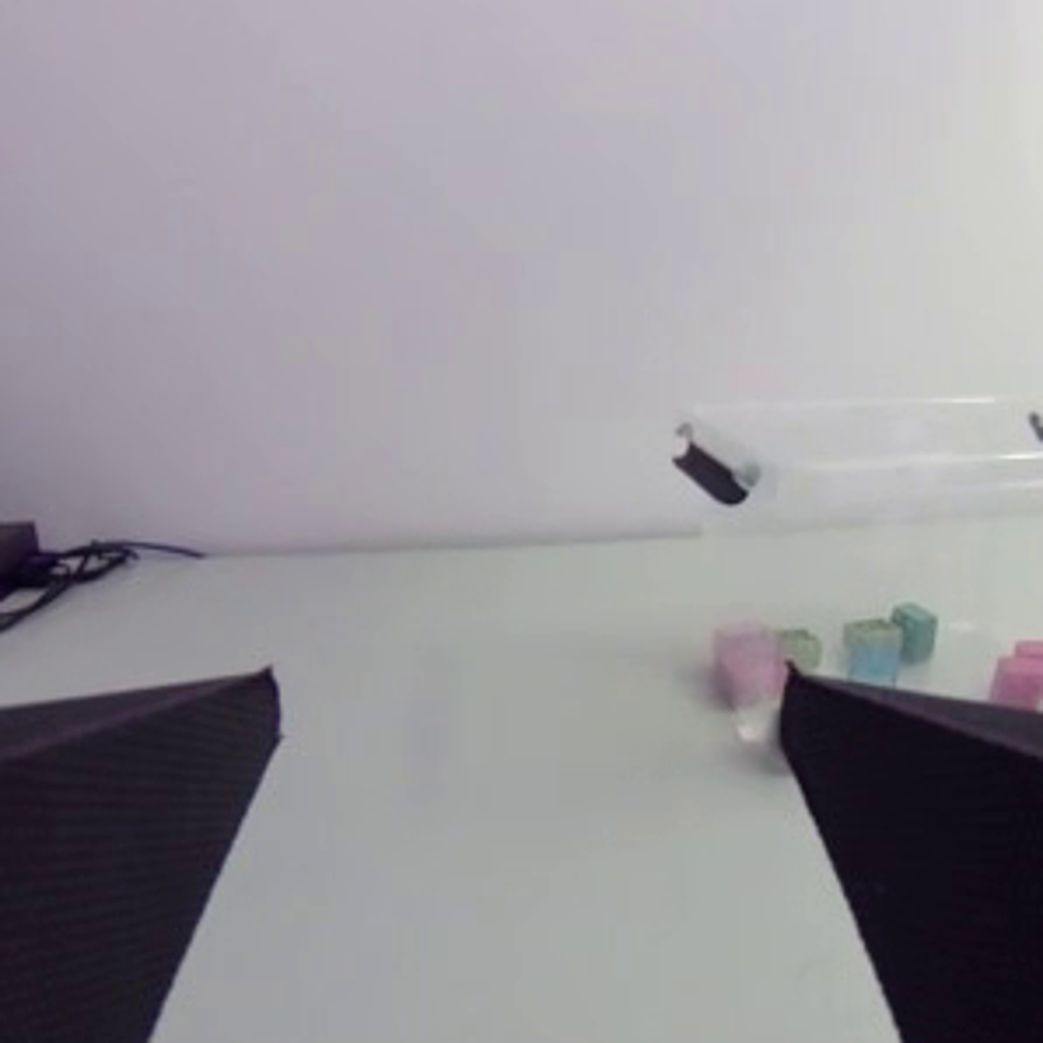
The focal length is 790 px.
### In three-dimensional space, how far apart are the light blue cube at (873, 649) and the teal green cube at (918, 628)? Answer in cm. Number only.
2.7

